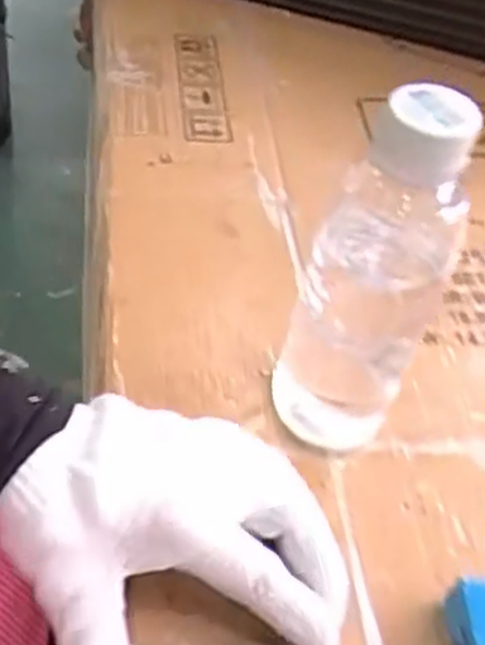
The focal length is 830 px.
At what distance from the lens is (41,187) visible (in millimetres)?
1567

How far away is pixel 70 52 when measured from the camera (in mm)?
1449

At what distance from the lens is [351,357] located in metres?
0.390

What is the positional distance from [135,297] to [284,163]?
0.486 ft

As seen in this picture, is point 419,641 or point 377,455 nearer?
point 419,641

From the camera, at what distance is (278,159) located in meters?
0.549

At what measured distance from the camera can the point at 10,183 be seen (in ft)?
5.119

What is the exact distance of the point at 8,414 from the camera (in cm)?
31.0

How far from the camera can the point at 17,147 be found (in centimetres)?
154.7

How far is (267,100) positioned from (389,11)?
0.136 m

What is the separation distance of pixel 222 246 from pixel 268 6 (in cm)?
25.8

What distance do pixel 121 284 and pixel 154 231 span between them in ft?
0.158

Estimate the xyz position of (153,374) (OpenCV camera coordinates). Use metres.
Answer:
(-0.046, 0.027, 0.430)

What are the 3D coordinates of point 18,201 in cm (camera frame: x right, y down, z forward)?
(-43.5, -23.5, 156.9)

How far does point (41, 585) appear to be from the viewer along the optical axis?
1.037 ft

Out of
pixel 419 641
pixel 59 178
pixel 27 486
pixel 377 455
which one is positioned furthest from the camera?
pixel 59 178

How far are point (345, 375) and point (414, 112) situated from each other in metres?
0.144

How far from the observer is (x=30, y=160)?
1.546m

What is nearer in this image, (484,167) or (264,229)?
(264,229)

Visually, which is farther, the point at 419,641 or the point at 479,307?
the point at 479,307

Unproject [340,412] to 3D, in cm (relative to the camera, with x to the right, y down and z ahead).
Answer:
(4.6, 4.2, 41.0)

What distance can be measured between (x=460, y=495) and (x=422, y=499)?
19mm

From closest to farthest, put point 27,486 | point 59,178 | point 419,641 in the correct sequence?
point 27,486 → point 419,641 → point 59,178
